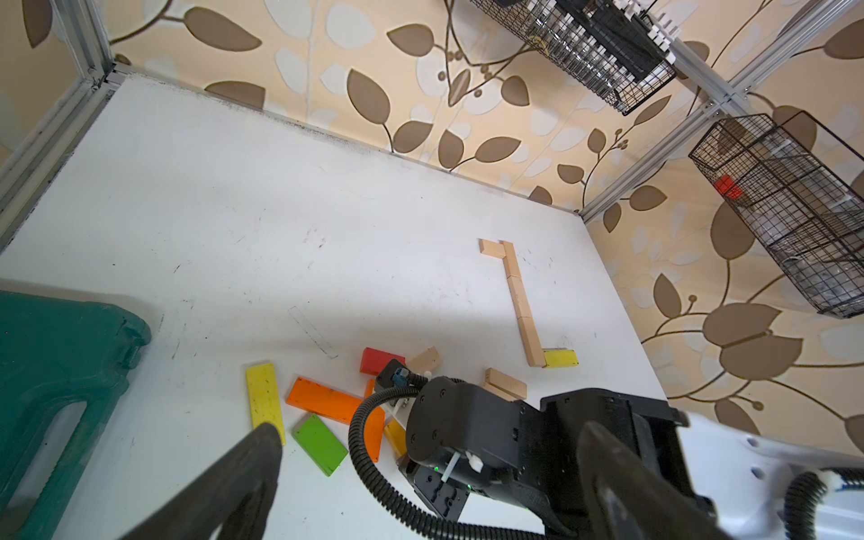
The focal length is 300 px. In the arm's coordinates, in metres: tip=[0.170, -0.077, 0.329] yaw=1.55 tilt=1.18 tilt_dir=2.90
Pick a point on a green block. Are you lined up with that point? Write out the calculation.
Green block: at (325, 448)
Spot straight below the gripper: (292, 492)
Error right in the picture ≈ 0.023 m
Error up in the picture ≈ 0.038 m
Picture right, in the arm's axes = (cos(yaw), sin(yaw)) = (cos(1.55), sin(1.55)) = (0.021, 1.000)
Picture up, in the arm's axes = (-sin(yaw), cos(yaw)) = (-1.000, 0.021)
Move = error right × picture right + error up × picture up = 0.023 × (0.021, 1.000) + 0.038 × (-1.000, 0.021) = (-0.038, 0.024) m
Target = tip + move = (0.170, -0.077) + (-0.038, 0.024) = (0.132, -0.053) m
Length of the move = √((-0.038)² + 0.024²) = 0.045 m
Lined up (within 0.02 m)? 0.045 ≥ 0.02, so no
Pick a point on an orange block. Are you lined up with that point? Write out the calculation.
Orange block: at (310, 396)
Spot straight below the gripper: (292, 492)
Error right in the picture ≈ -0.005 m, ignoring height (the point only appears right of the landing spot because of the viewpoint)
Error up in the picture ≈ 0.089 m
Picture right, in the arm's axes = (cos(yaw), sin(yaw)) = (cos(1.55), sin(1.55)) = (0.021, 1.000)
Picture up, in the arm's axes = (-sin(yaw), cos(yaw)) = (-1.000, 0.021)
Move = error right × picture right + error up × picture up = -0.005 × (0.021, 1.000) + 0.089 × (-1.000, 0.021) = (-0.089, -0.003) m
Target = tip + move = (0.170, -0.077) + (-0.089, -0.003) = (0.081, -0.080) m
Length of the move = √((-0.089)² + (-0.003)²) = 0.089 m
Lined up (within 0.02 m)? 0.089 ≥ 0.02, so no
